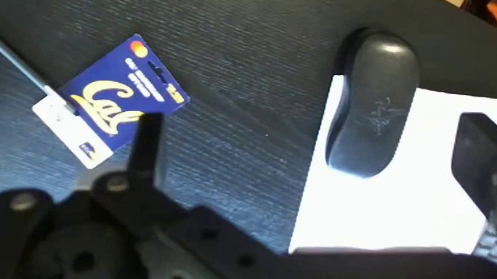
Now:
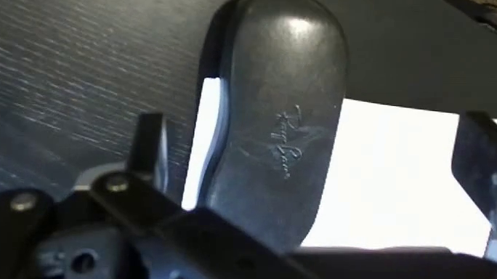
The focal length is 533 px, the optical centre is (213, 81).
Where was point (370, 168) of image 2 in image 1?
[432, 125]
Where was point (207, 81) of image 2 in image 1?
[335, 77]
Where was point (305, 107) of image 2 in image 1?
[392, 99]
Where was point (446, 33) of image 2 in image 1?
[491, 44]
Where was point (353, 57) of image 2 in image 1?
[426, 61]
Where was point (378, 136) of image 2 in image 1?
[439, 107]
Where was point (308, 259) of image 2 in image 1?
on the gripper
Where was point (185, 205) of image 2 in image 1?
[318, 142]
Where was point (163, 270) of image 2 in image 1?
on the gripper
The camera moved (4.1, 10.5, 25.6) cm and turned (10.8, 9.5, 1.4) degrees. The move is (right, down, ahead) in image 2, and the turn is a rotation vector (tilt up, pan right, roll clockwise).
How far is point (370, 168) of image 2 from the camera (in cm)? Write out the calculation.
Match in image 1: (432, 125)
Lens distortion: small
With the camera's turn undone = (432, 125) rotated by (-10.8, -9.5, -1.4) degrees = (342, 220)
Disparity in y = 220 − 168 = 52 px
Pixels from centre = 220 − 81 = 139 px
Depth = (focal length × move down − pixels from centre × move ahead) ÷ disparity = (533 × 10.5 − 139 × 25.6) ÷ 52 = (5596.5 − 3558.4) ÷ 52 = 2038.1 ÷ 52 = 39.2 cm
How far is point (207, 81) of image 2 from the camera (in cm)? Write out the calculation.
Match in image 1: (335, 77)
Lens distortion: small
With the camera's turn undone = (335, 77) rotated by (-10.8, -9.5, -1.4) degrees = (247, 176)
Disparity in y = 176 − 81 = 95 px
Pixels from centre = 176 − 81 = 95 px
Depth = (focal length × move down − pixels from centre × move ahead) ÷ disparity = (533 × 10.5 − 95 × 25.6) ÷ 95 = (5596.5 − 2432) ÷ 95 = 3164.5 ÷ 95 = 33.3 cm
